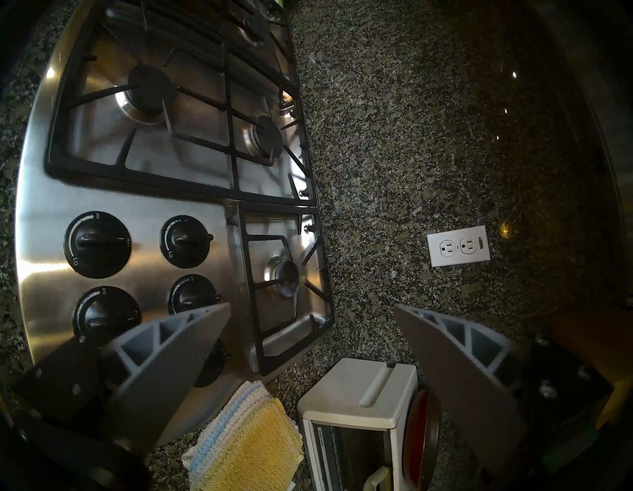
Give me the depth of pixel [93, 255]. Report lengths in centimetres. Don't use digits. Twenty centimetres
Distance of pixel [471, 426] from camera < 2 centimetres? Nope
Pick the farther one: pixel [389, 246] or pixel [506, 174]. Pixel [389, 246]
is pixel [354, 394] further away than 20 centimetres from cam Yep
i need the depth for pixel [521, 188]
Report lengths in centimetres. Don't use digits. Thirty-nine centimetres
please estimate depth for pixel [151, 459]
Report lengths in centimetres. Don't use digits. Twenty-one centimetres
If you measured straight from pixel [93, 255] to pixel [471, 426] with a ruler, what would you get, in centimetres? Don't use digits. Thirty centimetres
